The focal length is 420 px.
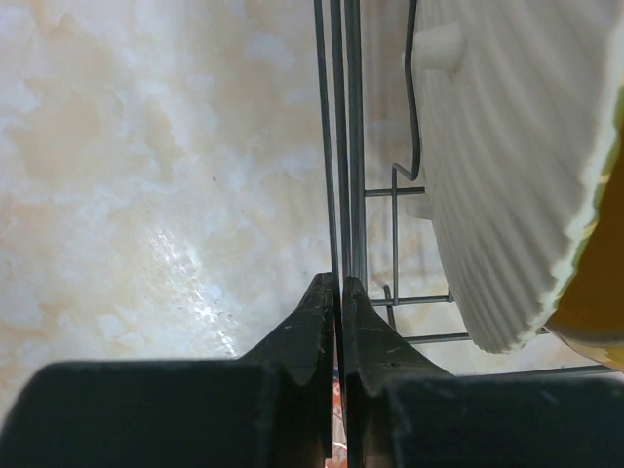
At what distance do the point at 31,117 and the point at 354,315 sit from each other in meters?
0.210

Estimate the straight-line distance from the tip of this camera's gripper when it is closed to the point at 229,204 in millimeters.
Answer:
107

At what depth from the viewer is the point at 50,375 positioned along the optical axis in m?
0.036

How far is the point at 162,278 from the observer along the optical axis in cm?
24.5

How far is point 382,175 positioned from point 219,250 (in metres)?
0.100

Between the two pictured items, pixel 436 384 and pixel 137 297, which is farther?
pixel 137 297

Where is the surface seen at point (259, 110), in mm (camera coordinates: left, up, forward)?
(27, 64, 221)

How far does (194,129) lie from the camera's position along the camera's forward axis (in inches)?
8.82

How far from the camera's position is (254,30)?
0.212 meters

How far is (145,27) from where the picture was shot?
212mm

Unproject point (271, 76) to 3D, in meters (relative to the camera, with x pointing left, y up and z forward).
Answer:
(0.020, 0.081, 0.217)

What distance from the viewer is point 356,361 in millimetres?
77

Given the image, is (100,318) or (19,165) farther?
(100,318)

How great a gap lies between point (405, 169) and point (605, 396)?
0.205 meters

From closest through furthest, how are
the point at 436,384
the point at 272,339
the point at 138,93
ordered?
the point at 436,384, the point at 272,339, the point at 138,93

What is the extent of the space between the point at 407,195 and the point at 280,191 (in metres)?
0.070

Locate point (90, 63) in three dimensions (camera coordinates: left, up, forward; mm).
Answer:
(111, 85, 216)

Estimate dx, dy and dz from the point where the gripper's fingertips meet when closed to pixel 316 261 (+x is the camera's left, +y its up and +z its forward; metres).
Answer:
(0.007, 0.003, 0.094)

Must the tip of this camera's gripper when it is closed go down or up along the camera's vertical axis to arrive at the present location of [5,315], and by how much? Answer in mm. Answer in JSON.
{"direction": "down", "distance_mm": 28}

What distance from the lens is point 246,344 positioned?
25.6 centimetres

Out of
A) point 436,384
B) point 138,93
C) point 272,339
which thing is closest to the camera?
point 436,384

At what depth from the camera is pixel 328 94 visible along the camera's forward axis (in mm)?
219

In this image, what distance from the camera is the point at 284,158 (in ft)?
0.747

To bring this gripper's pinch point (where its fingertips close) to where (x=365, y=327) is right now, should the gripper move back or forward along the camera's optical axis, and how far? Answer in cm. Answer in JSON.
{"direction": "back", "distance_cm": 5.4}

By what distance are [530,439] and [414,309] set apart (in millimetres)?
228

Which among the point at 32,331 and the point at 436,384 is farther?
the point at 32,331

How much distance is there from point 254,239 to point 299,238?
0.082 ft
